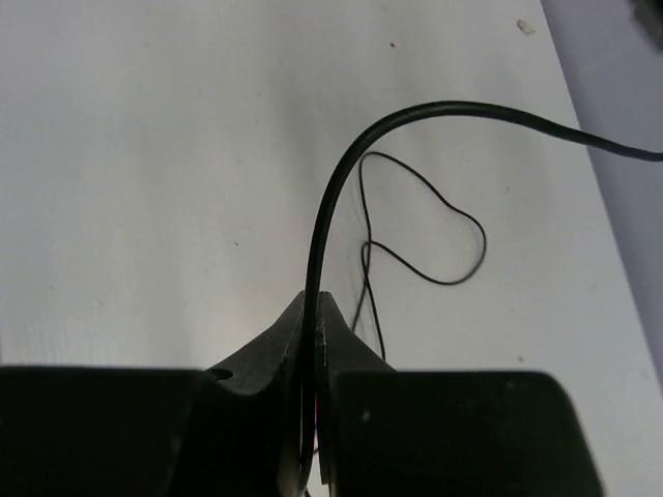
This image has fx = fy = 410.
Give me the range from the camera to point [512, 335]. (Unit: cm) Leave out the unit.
46.4
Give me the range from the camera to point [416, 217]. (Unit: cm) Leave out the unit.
45.2
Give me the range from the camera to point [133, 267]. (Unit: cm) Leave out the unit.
34.3
